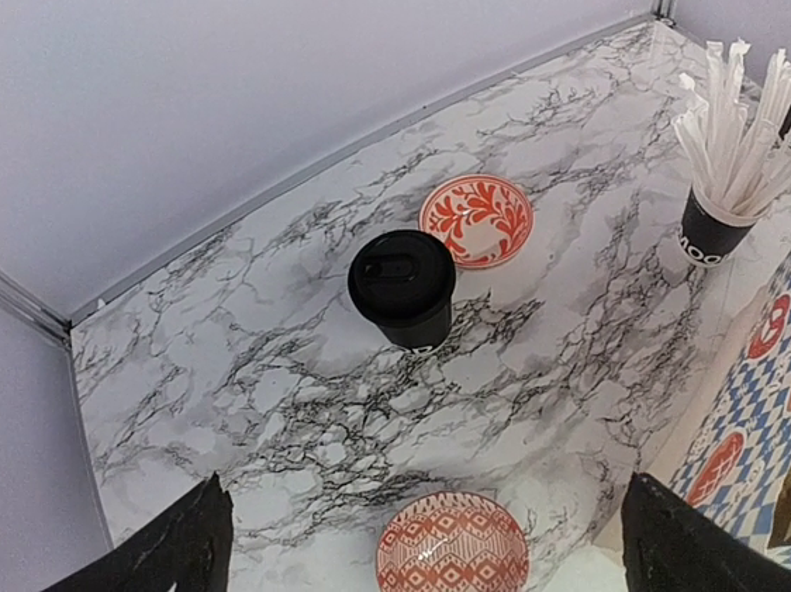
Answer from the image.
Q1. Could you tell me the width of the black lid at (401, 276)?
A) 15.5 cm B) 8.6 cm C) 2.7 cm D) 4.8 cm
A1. B)

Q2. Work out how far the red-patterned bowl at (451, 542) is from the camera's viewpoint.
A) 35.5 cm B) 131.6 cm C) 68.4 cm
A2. A)

